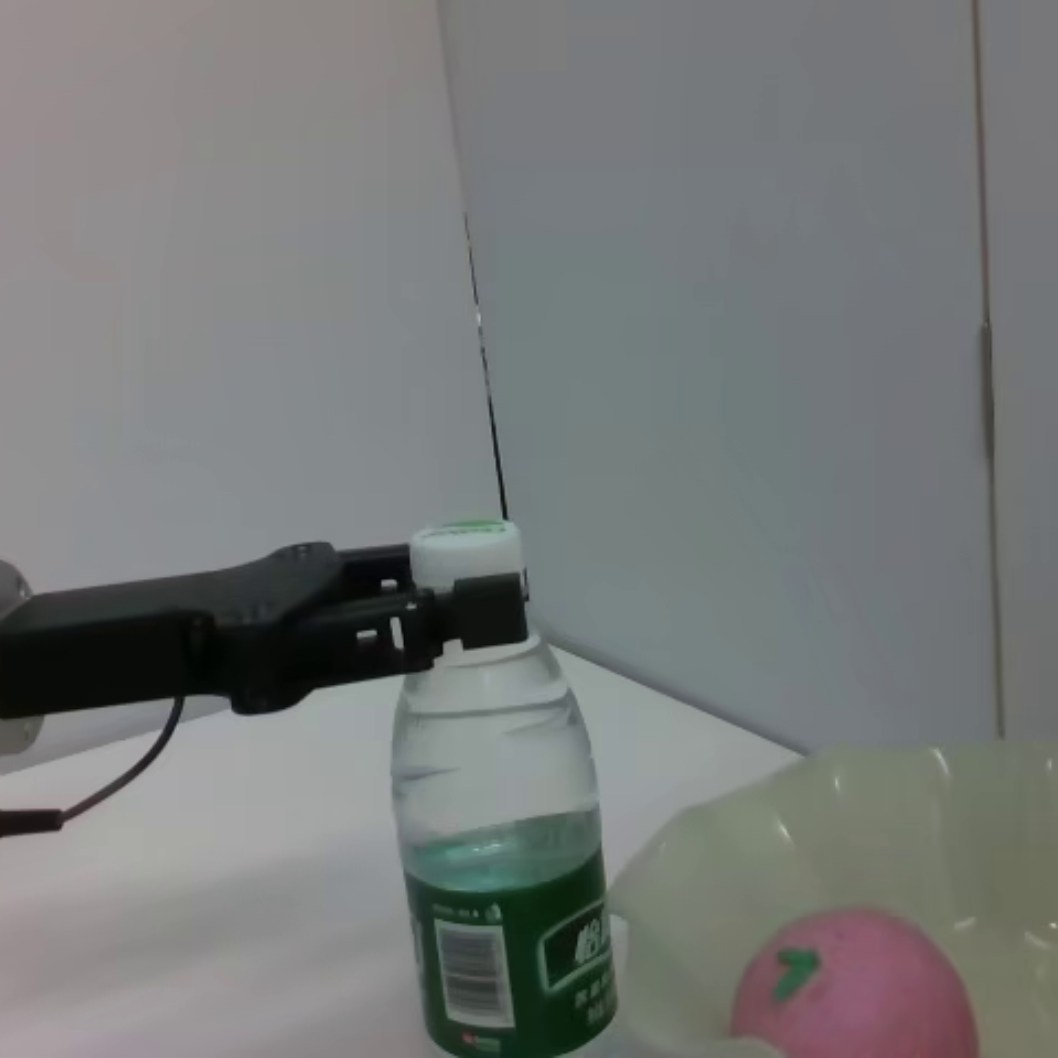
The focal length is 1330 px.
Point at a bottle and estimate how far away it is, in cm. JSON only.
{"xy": [497, 862], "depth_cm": 36.8}
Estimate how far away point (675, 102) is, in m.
0.61
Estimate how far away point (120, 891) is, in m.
0.58
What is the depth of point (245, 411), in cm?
77.2
